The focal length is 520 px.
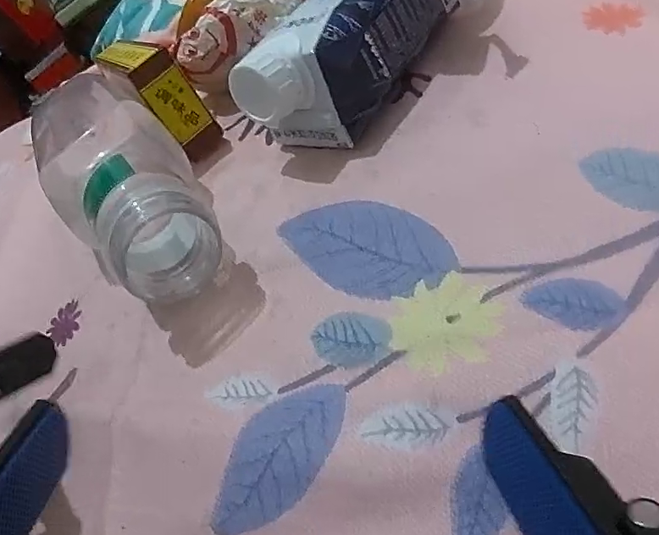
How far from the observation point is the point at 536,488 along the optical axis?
0.088m

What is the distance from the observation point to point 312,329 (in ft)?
0.537

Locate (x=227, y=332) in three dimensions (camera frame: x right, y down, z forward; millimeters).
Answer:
(-35, 23, 178)

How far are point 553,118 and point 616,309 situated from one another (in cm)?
8.5

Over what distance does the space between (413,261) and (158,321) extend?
102mm

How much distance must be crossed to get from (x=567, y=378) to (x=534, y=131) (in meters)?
0.097

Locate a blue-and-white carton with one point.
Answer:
[344,62]

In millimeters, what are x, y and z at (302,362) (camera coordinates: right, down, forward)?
(-8, 29, 157)

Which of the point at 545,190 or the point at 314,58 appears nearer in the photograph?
the point at 545,190

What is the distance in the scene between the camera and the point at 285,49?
0.190m

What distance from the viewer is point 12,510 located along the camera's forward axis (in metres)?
0.075

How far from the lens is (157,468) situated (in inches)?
6.04

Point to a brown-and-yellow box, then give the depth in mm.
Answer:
(166, 104), 238 mm

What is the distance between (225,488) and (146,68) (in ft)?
0.626

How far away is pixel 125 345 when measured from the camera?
7.72 inches

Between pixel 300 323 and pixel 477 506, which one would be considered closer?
pixel 477 506

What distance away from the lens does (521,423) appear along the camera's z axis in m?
0.099

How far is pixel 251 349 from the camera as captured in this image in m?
0.169
